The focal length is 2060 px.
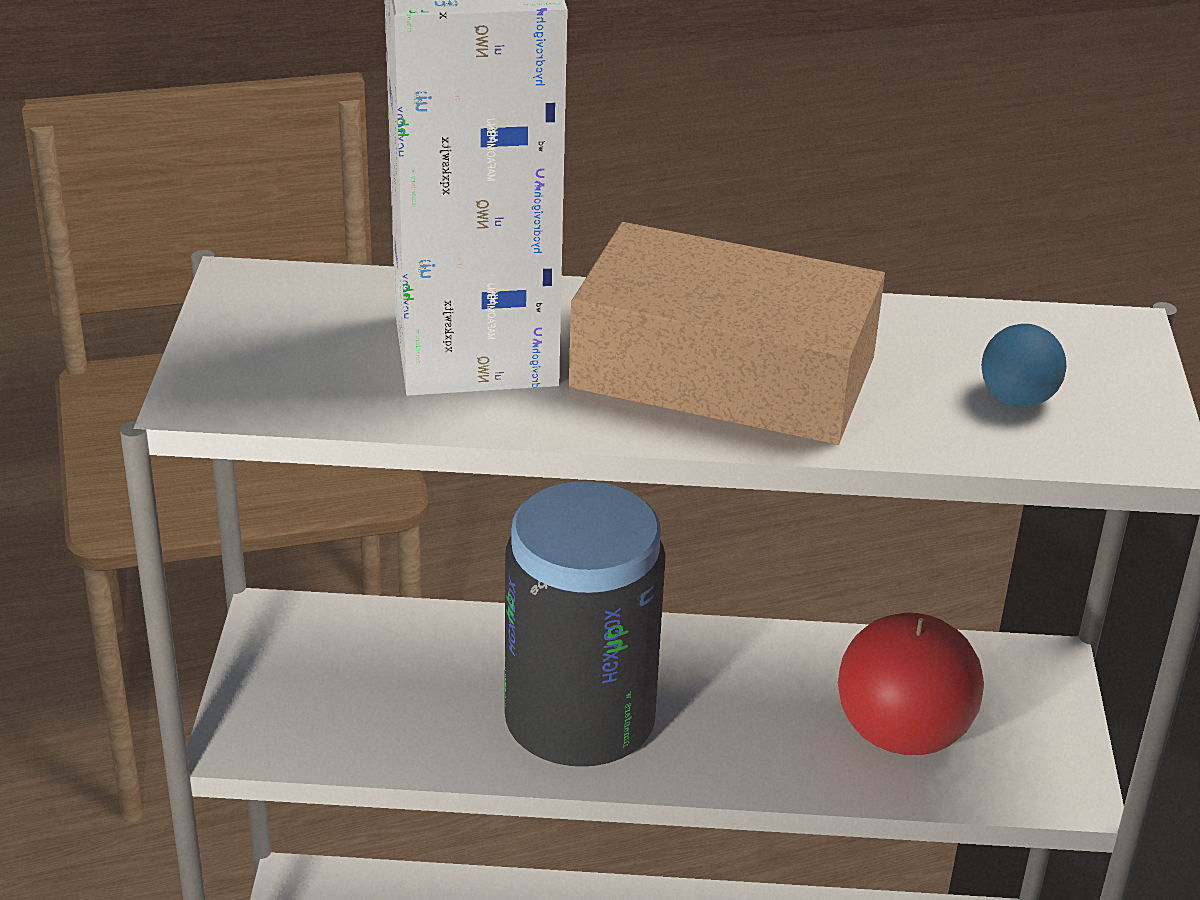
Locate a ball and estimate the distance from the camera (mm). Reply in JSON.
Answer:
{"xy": [1023, 365], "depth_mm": 961}

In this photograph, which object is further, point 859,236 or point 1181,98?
point 1181,98

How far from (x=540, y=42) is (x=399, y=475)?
1.724 m

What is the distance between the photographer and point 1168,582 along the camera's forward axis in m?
1.289

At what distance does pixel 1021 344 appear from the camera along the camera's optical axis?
96.4cm

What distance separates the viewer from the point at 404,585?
2590 millimetres

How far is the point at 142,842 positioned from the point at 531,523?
179.5 centimetres

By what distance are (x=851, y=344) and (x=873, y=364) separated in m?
0.081

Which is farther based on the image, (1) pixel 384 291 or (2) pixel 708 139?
(2) pixel 708 139

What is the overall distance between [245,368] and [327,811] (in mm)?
1830

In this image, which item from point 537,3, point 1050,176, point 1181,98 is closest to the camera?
point 537,3

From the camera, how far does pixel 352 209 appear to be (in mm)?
2688

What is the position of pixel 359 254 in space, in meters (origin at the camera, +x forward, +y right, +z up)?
(2.730, -0.319, 0.259)

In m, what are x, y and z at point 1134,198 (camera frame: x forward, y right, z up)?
(4.139, 1.075, 0.506)

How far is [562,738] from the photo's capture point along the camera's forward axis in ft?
3.553

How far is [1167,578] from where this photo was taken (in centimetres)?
129.0

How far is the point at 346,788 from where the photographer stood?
1086 millimetres

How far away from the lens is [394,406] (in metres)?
0.973
